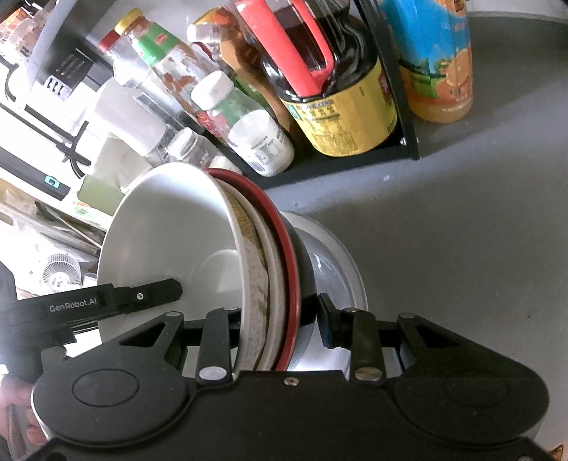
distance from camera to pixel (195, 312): 184 millimetres
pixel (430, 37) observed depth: 142 millimetres
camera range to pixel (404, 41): 162 millimetres
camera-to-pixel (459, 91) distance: 185 millimetres
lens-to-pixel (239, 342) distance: 86 millimetres
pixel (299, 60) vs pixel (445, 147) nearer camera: pixel (299, 60)
